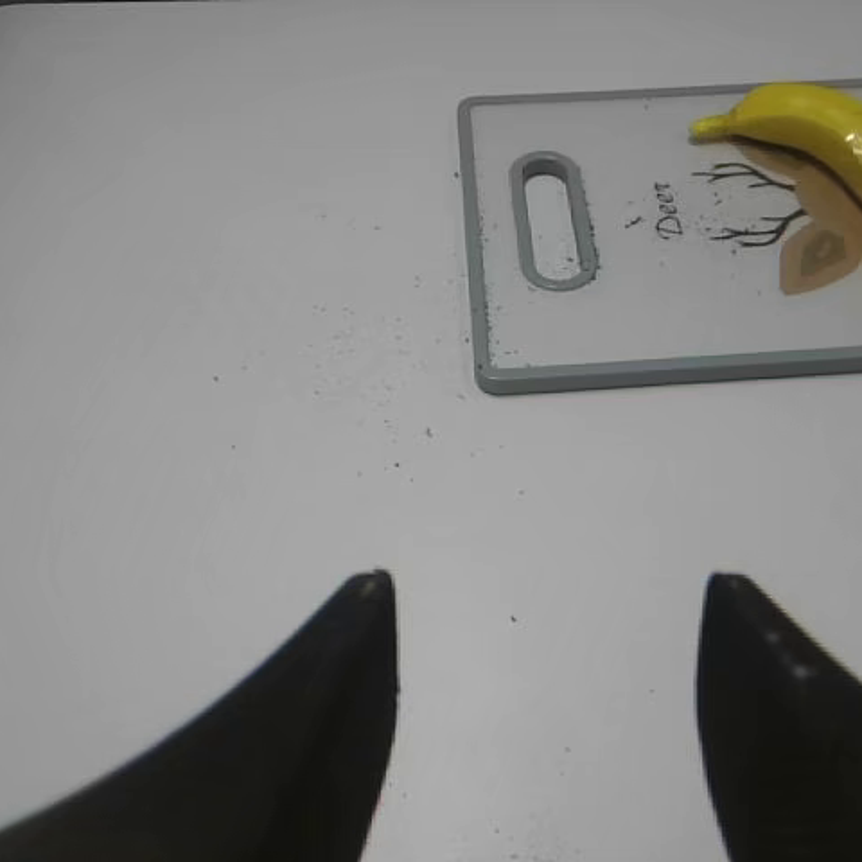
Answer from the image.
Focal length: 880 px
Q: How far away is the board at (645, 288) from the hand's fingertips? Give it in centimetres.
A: The distance separating the board at (645, 288) from the fingertips is 34.7 centimeters.
